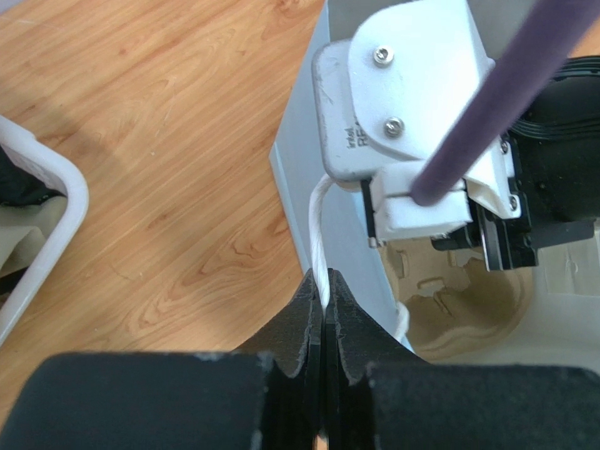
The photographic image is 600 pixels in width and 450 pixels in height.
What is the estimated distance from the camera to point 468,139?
0.264 ft

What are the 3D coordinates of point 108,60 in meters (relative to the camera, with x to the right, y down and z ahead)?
(-0.199, -0.172, 0.435)

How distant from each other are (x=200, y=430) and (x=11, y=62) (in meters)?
0.514

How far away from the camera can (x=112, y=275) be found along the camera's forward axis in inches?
16.13

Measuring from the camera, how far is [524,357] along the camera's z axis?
0.829 feet

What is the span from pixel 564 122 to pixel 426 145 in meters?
0.074

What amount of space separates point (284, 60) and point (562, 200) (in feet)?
1.242

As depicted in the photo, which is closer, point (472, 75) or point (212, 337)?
point (472, 75)

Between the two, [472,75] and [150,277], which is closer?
[472,75]

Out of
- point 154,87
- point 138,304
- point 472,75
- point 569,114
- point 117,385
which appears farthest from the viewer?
point 154,87

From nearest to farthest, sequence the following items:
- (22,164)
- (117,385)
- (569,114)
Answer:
(117,385), (569,114), (22,164)

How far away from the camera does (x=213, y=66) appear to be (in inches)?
17.69

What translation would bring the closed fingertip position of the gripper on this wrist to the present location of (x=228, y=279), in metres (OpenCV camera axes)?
(-0.082, 0.035, 0.275)

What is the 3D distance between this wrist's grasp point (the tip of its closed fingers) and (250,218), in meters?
0.293

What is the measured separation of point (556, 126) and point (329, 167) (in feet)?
0.302

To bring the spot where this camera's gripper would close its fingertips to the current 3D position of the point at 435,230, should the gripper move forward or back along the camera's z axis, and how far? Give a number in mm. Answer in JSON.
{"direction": "back", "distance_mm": 44}

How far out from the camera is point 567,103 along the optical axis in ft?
0.455

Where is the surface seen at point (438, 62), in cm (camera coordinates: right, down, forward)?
(3.6, -4.2, 10.2)

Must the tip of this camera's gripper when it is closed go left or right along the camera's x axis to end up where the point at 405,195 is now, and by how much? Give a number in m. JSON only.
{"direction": "right", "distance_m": 0.018}

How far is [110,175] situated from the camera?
42.1cm

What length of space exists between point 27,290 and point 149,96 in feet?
0.755

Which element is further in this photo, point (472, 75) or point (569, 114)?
point (569, 114)

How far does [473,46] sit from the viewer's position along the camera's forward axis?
4.02 inches

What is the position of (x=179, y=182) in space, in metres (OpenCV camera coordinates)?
(-0.124, -0.044, 0.429)

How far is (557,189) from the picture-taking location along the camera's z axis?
14.4 cm

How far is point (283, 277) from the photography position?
16.96 inches

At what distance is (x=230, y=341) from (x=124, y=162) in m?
0.212
